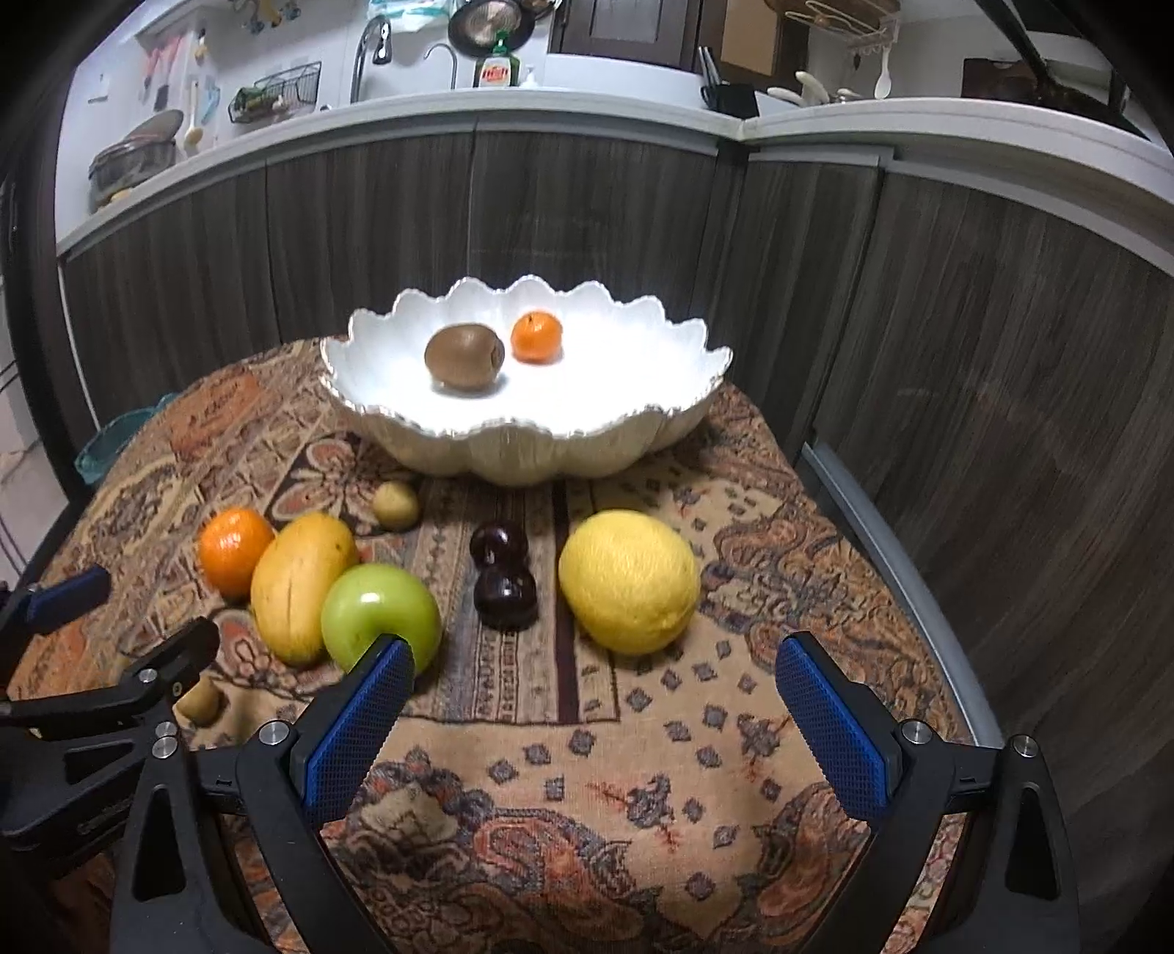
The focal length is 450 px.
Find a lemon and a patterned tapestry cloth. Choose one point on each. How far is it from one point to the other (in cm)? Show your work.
Lemon: at (629, 581), depth ≈ 15.9 cm
Patterned tapestry cloth: at (560, 793), depth ≈ 13.6 cm
Difference across the image ≈ 7.9 cm
Depth difference = 15.9 − 13.6 = 2.3 cm
Distance = √(difference across the image² + depth difference²) = √(7.9² + 2.3²) = 8.2 cm
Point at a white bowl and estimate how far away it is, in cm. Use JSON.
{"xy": [633, 382], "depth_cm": 35.6}
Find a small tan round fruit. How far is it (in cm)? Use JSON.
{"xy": [397, 505], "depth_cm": 22.0}
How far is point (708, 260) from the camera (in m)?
0.694
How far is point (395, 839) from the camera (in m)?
0.113
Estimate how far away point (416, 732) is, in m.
0.147
